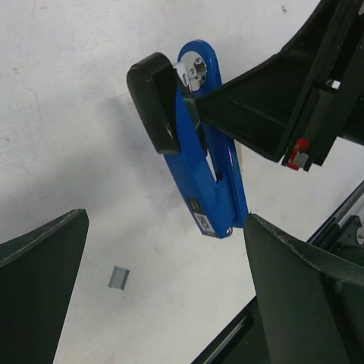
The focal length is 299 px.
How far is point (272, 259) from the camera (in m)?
0.106
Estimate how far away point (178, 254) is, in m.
0.302
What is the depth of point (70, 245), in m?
0.128
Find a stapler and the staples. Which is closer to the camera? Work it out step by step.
Stapler: at (204, 177), depth ≈ 22.1 cm
Staples: at (119, 278), depth ≈ 26.5 cm
Compare the depths: 22.1 < 26.5
Answer: stapler
